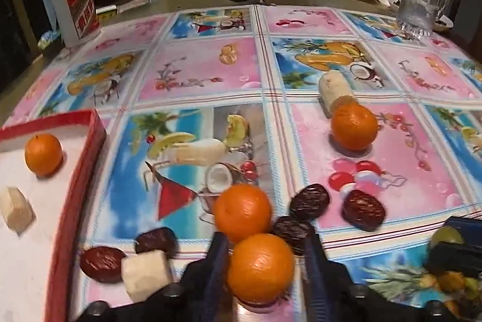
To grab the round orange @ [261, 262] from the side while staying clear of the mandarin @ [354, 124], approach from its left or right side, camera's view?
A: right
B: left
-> B: left
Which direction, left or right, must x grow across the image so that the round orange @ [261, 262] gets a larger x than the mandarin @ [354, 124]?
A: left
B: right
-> A: left
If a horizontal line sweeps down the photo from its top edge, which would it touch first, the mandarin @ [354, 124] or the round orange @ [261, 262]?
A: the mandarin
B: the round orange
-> A: the mandarin
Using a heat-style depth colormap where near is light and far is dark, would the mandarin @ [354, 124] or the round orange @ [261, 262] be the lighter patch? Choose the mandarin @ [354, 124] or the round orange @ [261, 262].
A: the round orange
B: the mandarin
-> A: the round orange
